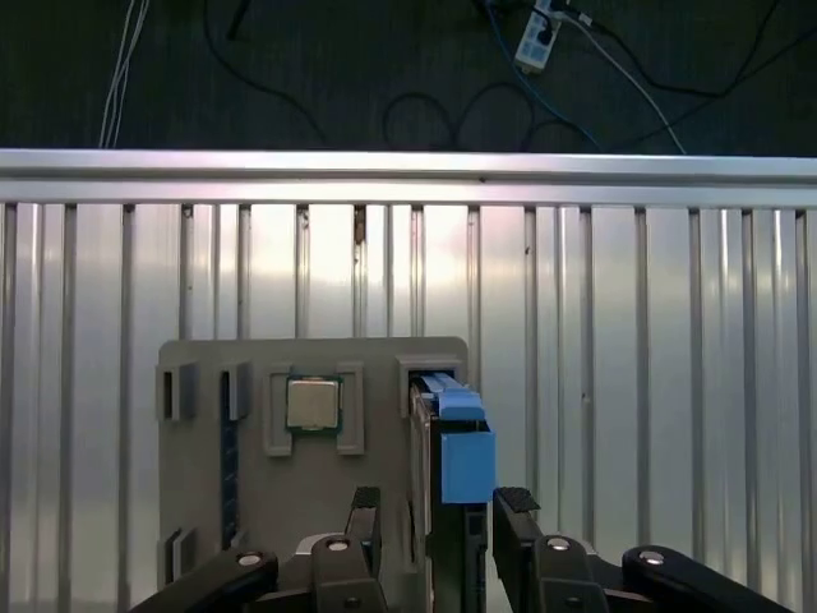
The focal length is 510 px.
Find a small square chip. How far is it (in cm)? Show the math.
Position in the image: (314, 404)
Edges: (312, 378), (312, 431)
Apparent span = 431 − 378 = 53 px
True span ≈ 3.4 cm
Distance = focal length × true span ÷ apparent span = 510 × 3.4 ÷ 53 = 32.7 cm
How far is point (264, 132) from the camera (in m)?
1.189
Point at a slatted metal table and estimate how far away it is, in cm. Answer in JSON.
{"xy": [614, 383], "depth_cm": 35.4}
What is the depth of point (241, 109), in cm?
118.9
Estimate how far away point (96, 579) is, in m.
0.337
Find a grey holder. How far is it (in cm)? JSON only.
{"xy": [383, 383], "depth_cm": 33.9}
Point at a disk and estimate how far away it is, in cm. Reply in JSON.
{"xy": [462, 455], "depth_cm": 19.0}
